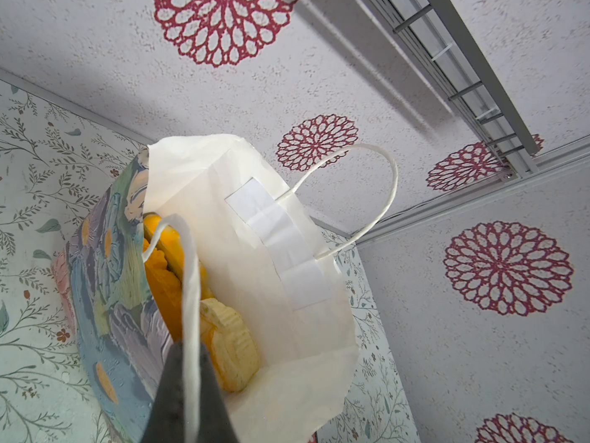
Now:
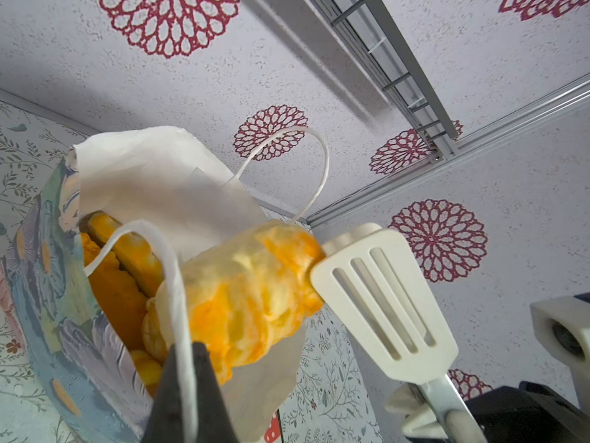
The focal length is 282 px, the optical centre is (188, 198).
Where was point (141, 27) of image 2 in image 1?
[192, 38]
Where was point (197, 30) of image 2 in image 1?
[247, 39]
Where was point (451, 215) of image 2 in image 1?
[526, 241]
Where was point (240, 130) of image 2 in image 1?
[284, 139]
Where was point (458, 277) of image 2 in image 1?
[533, 312]
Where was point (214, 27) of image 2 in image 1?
[264, 37]
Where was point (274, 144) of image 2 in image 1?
[319, 154]
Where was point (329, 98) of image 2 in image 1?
[382, 108]
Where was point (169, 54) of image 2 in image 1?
[217, 63]
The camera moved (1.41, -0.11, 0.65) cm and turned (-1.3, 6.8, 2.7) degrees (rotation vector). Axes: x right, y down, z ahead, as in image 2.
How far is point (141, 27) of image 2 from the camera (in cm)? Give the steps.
In image 1: (192, 38)
Lens distortion: small, but non-square pixels can throw off triangulation
Estimated depth: about 41.9 cm
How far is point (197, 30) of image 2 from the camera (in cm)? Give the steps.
In image 1: (247, 39)
Lens distortion: small, but non-square pixels can throw off triangulation
Estimated depth: about 43.4 cm
